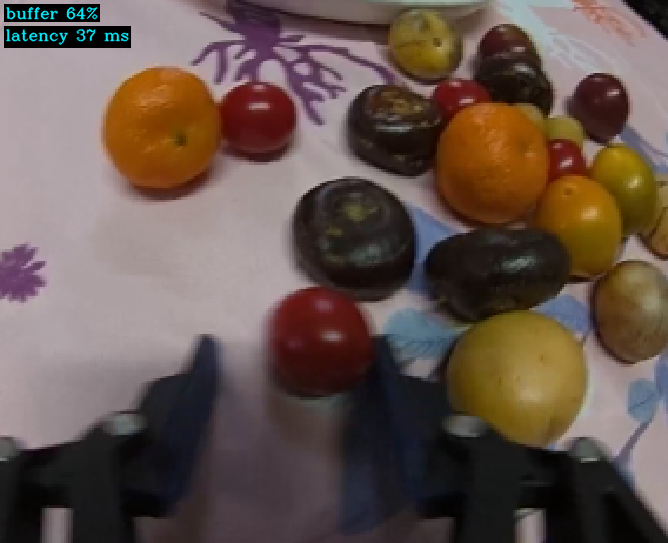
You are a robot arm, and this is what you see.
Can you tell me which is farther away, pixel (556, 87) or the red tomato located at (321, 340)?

Pixel (556, 87) is deeper.

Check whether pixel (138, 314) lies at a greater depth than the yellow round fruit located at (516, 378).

yes

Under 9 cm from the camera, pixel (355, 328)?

no

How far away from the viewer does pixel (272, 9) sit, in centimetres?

Close to 21.8 cm.

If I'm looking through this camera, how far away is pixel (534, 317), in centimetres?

That's 11.8 cm.

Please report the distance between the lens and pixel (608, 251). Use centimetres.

Somewhere near 14.3 cm.

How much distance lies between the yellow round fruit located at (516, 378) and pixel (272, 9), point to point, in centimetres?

Looks like 23.4 cm.

